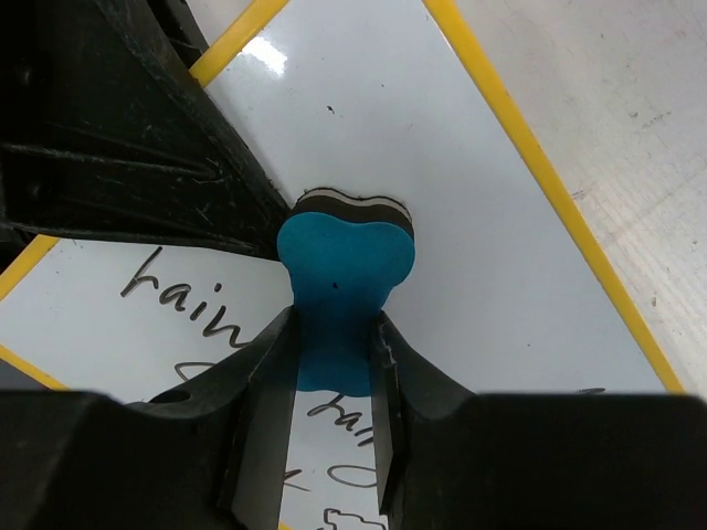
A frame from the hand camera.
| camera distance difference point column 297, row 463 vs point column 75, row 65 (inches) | 4.1 |
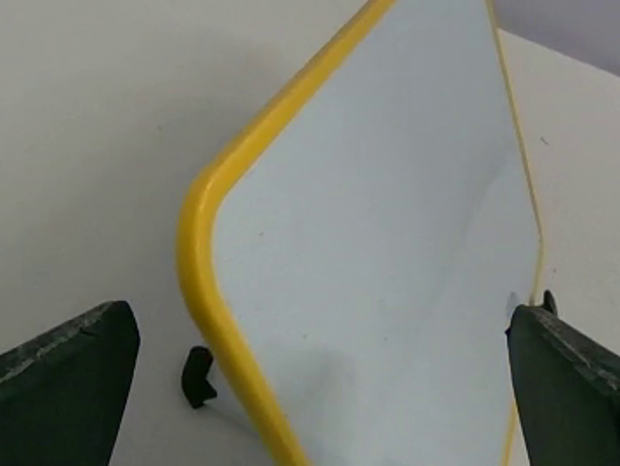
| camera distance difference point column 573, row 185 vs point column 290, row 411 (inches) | 16.3 |
